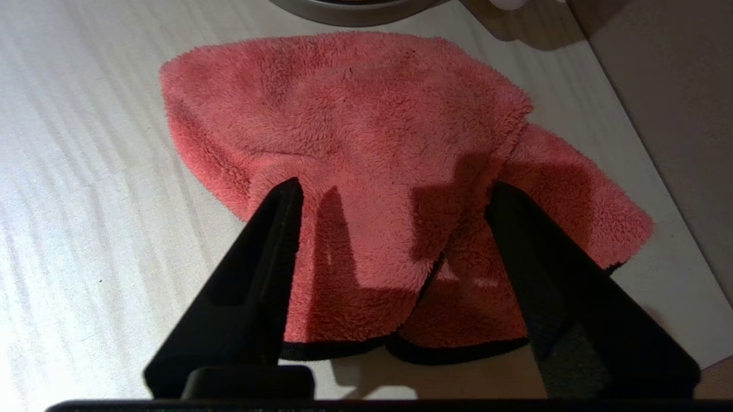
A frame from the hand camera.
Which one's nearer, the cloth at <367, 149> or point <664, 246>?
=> The cloth at <367, 149>.
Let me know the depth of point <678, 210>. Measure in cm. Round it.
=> 18 centimetres.
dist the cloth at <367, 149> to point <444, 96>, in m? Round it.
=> 0.03 metres.
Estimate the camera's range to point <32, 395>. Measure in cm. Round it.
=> 16 centimetres.
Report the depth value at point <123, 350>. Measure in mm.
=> 167 millimetres.
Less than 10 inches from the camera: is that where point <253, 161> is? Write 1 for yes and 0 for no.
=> 1
